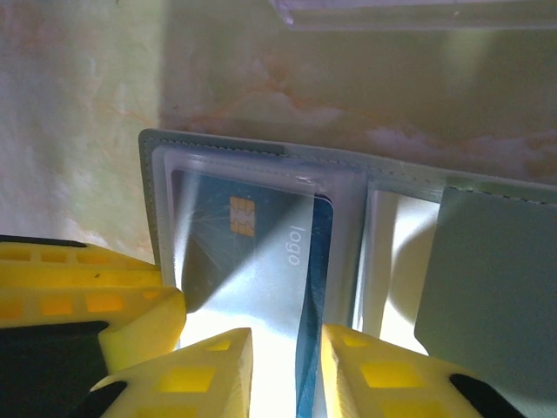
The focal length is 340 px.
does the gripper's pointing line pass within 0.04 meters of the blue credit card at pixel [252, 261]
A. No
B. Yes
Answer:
B.
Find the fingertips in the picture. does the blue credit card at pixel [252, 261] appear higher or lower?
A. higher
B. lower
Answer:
A.
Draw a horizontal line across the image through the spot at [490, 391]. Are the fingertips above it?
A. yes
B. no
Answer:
A.
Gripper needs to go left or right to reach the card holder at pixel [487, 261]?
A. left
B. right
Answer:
B.
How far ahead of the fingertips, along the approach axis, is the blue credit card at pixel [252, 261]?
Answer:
1.6 centimeters
